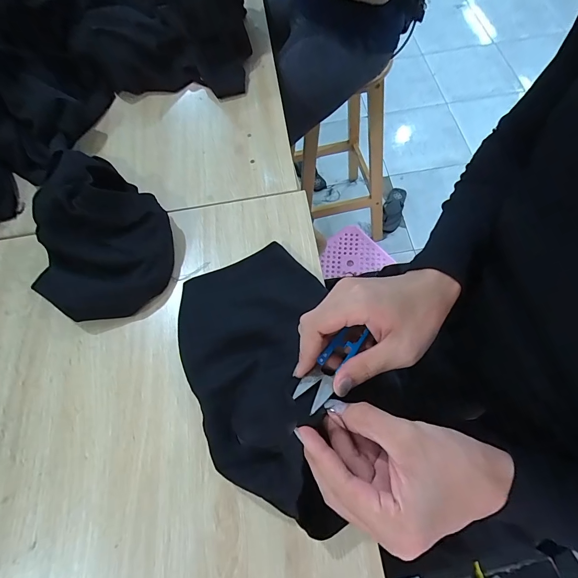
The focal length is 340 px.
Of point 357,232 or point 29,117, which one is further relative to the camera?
point 357,232

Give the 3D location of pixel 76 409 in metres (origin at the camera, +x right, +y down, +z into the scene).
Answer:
(-0.286, 0.162, 0.460)

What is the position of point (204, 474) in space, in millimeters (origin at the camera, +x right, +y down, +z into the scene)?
(-104, 227, 419)

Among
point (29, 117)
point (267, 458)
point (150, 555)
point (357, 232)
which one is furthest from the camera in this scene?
point (357, 232)

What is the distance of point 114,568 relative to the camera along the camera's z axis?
384 mm

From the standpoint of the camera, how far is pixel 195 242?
0.56 meters

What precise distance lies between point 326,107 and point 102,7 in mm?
490

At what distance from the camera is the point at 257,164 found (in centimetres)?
62.3

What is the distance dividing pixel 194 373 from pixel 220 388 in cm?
4.0

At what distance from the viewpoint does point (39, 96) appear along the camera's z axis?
60.1cm

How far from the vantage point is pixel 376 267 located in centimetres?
113.8

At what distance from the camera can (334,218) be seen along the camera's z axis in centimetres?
138.6

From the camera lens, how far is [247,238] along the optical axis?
1.820 ft

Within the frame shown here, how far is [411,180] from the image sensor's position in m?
1.59

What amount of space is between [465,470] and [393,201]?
4.622 feet

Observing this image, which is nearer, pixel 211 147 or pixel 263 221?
pixel 263 221

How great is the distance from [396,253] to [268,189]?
0.99 m

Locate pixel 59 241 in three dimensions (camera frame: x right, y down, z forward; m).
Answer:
(-0.337, -0.069, 0.503)

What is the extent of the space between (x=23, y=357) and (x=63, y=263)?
0.14 meters

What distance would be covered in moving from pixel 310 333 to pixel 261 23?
2.688ft

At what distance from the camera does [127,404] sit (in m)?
0.46

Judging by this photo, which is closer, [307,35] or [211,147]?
[211,147]

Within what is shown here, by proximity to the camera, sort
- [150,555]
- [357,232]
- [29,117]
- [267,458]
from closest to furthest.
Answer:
[267,458] → [150,555] → [29,117] → [357,232]
